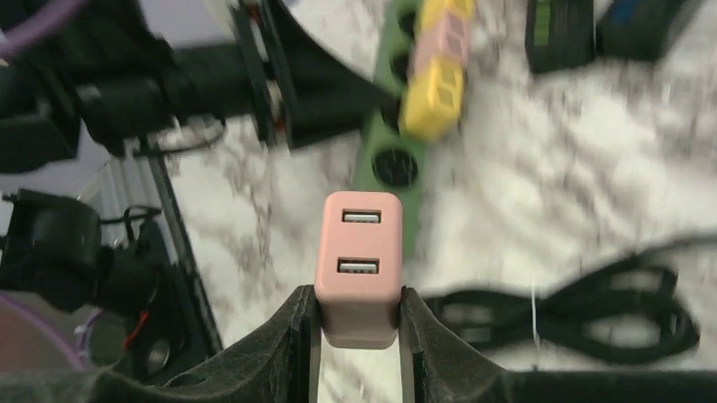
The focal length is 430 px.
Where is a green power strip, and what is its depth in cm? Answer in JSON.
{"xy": [392, 153], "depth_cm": 32.1}
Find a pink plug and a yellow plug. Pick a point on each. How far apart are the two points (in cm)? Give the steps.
Pink plug: pixel (359, 253), depth ≈ 13.1 cm
Yellow plug: pixel (430, 113), depth ≈ 29.3 cm
Offset across the image ≈ 10.0 cm
Depth offset = 29.3 - 13.1 = 16.2 cm
Straight-line distance = √(offset across the image² + depth offset²) = √(10.0² + 16.2²) = 19.0 cm
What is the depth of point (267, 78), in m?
0.289
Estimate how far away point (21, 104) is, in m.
0.255
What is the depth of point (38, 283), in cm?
36.3
